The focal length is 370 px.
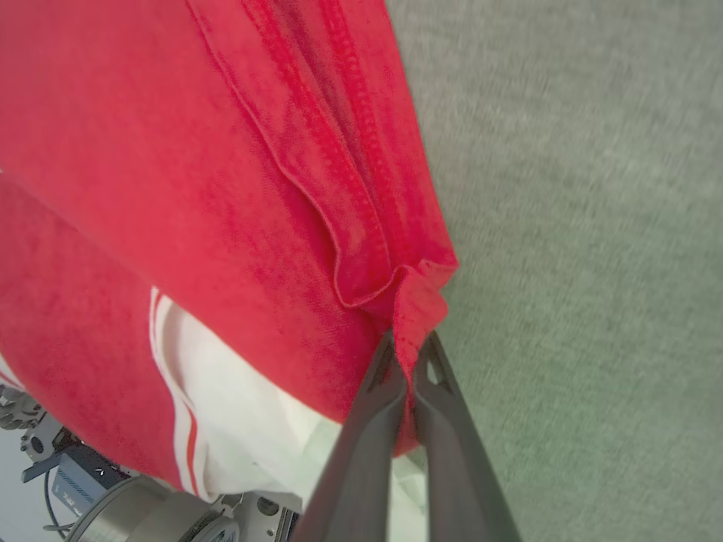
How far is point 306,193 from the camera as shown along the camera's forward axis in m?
0.11

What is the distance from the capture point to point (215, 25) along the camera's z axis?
106 millimetres

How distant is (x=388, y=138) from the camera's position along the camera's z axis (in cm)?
10.2

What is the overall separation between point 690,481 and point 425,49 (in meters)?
0.15

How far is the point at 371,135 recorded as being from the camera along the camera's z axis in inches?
4.04

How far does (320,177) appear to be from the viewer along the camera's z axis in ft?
0.35

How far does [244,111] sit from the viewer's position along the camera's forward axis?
109 mm

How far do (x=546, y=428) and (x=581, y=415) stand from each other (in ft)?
0.04

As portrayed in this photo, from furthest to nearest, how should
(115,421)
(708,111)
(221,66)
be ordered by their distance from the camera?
(115,421) → (221,66) → (708,111)

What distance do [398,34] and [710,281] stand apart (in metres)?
0.11

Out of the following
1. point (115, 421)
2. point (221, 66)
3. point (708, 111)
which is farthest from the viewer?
point (115, 421)

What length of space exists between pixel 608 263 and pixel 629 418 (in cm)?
4.8

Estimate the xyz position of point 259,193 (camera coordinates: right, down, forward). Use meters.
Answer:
(-0.029, -0.022, 0.109)

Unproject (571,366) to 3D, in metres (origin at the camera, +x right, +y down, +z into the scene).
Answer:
(0.062, 0.028, 0.104)

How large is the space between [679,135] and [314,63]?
3.80 inches

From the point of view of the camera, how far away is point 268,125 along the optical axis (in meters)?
0.11

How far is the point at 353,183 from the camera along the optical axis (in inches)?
4.13

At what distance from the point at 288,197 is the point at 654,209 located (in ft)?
0.33

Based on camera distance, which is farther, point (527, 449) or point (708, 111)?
point (527, 449)

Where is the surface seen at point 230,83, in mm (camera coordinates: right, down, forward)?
(-37, -53, 108)

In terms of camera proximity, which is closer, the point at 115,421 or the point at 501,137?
the point at 501,137

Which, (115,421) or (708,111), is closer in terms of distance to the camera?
(708,111)

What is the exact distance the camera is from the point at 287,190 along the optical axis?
109mm
